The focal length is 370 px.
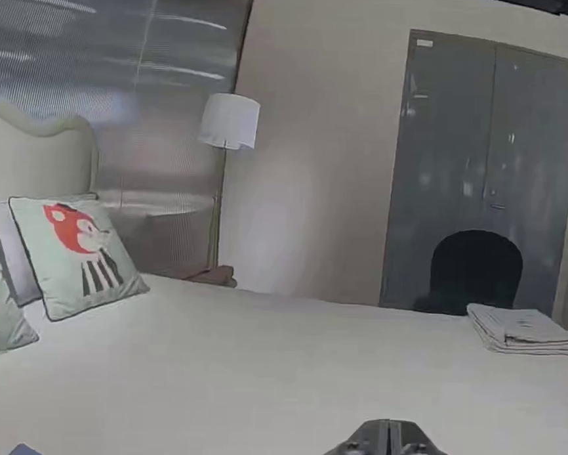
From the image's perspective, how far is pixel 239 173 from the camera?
10.109ft

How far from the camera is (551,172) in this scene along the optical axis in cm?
235.2

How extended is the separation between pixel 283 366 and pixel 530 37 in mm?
3122

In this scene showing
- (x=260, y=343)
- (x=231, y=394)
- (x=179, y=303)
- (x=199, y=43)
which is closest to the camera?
(x=231, y=394)

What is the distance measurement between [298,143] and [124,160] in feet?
4.61

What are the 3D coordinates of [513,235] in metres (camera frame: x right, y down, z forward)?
(1.747, 0.036, 2.476)

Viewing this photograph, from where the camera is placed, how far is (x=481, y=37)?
8.096 feet

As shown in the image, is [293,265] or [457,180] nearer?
[457,180]

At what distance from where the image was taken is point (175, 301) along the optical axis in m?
1.21

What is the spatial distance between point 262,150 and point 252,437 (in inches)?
105.30

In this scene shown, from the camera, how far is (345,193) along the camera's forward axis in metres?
2.84

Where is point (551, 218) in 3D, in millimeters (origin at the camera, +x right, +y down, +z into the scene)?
(2047, -107, 2371)

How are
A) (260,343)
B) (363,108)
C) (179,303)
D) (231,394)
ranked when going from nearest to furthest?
(231,394) < (260,343) < (179,303) < (363,108)

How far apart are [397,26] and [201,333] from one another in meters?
2.77

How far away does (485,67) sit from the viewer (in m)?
2.47

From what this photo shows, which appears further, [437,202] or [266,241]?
[266,241]

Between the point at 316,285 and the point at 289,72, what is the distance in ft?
5.69

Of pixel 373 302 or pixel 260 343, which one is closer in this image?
pixel 260 343

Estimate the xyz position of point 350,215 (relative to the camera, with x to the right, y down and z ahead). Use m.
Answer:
(0.506, -0.092, 2.834)

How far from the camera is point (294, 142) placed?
293.8 cm

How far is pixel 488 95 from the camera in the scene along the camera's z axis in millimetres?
2479

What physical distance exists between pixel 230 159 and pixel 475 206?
2.00 m

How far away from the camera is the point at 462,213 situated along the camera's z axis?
2591 millimetres
